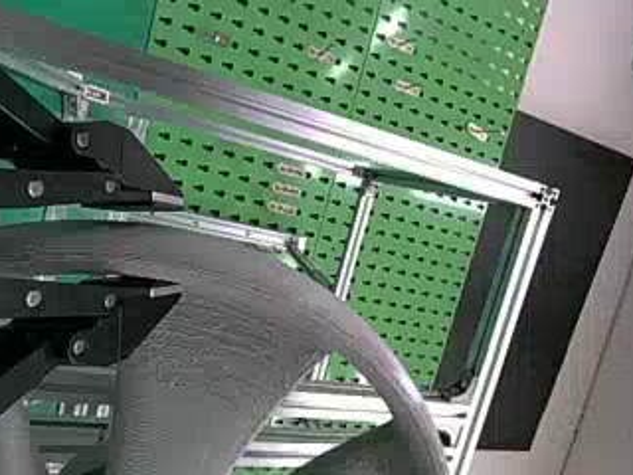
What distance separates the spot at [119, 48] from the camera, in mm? I'd estimate 245 millimeters.
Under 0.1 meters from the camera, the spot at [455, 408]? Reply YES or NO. NO.
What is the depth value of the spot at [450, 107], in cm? It's roughly 118.6 centimeters from the lens.
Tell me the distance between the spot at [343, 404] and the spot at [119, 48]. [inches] Roughly 10.8 inches in a straight line.
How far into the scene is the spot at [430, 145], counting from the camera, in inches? Its depth is about 46.9 inches.
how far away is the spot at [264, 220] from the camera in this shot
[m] About 1.118 meters from the camera.
